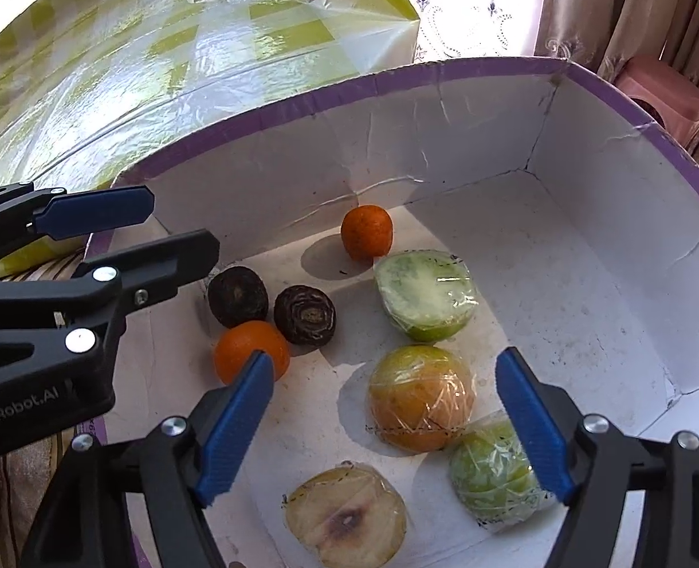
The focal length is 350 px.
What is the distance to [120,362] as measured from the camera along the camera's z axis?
0.13m

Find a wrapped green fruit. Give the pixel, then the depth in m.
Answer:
[494,471], 0.145 m

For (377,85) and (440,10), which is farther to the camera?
(440,10)

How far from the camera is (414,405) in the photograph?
0.17 m

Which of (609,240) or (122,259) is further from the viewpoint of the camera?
(609,240)

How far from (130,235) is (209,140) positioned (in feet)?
0.21

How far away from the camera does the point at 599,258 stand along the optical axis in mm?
222

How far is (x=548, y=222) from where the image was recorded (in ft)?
0.80

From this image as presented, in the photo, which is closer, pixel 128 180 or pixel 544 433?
pixel 544 433

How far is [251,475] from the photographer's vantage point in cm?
18.7

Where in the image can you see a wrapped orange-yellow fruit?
(420, 397)

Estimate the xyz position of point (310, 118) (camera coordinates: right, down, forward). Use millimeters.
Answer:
(-23, -89, 176)

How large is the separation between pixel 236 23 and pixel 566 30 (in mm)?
868

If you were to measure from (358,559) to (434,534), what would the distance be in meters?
0.05

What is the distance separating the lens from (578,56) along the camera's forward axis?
0.66 m

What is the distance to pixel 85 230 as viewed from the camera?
0.12 m

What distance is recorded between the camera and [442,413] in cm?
16.8

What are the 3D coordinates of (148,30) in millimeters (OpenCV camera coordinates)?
(-271, -314, 310)

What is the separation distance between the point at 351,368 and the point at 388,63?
0.19 metres
